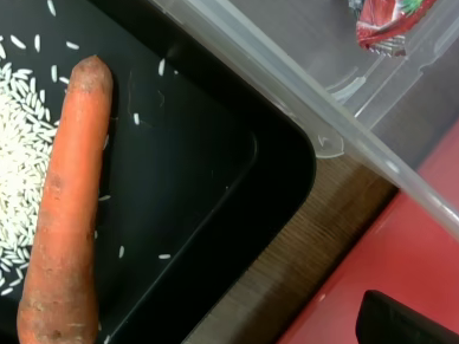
whats the distance to the black tray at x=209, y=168 from the gripper fingers
[A] 182 millimetres
[B] 110 millimetres
Answer:
B
whats the distance to the carrot from the gripper fingers
[A] 96 millimetres
[B] 210 millimetres
[C] 44 millimetres
Answer:
A
